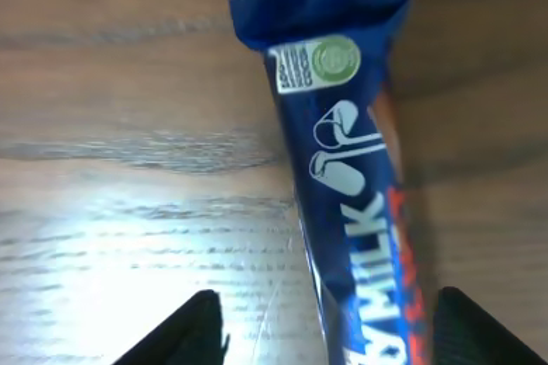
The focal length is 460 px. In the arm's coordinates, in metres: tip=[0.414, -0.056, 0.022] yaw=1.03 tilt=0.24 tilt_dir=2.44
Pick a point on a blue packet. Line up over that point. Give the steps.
Blue packet: at (318, 18)
Going straight down, the gripper lands at: (319, 293)
Error right in the image ≈ 0.000 m
Error up in the image ≈ 0.063 m
Image right, in the arm's axes = (cos(yaw), sin(yaw)) = (cos(1.03), sin(1.03)) = (0.515, 0.857)
Image up, in the arm's axes = (-sin(yaw), cos(yaw)) = (-0.857, 0.515)
Move = error right × image right + error up × image up = 0.000 × (0.515, 0.857) + 0.063 × (-0.857, 0.515) = (-0.054, 0.032) m
Goal = tip + move = (0.414, -0.056) + (-0.054, 0.032) = (0.360, -0.024) m
Distance to move = √((-0.054)² + 0.032²) = 0.063 m
Lined up to begin with (within 0.02 m)? 0.063 ≥ 0.02, so no
